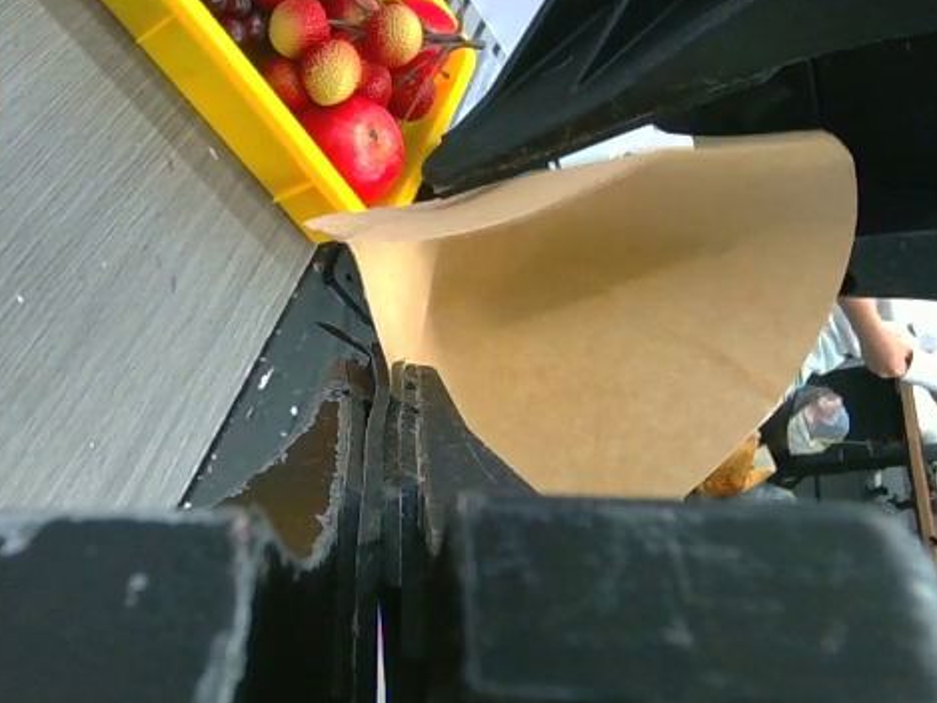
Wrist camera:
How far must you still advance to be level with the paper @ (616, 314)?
0.017 m.
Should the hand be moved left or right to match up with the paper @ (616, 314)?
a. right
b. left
a. right
